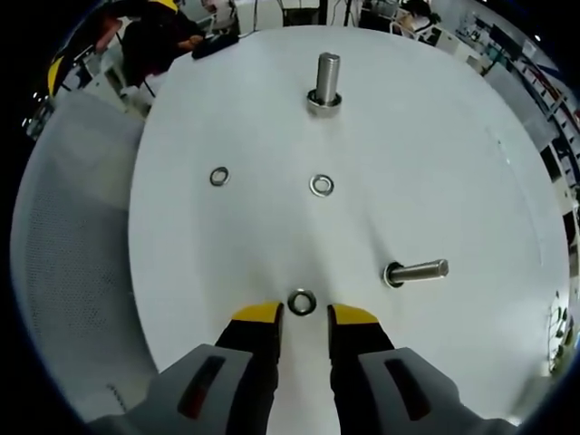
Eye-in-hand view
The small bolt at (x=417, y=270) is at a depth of 3.6 inches.
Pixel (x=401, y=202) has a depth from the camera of 5.7 inches.
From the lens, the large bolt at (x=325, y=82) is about 5.4 inches away.
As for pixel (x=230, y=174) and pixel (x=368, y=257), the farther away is pixel (x=230, y=174).
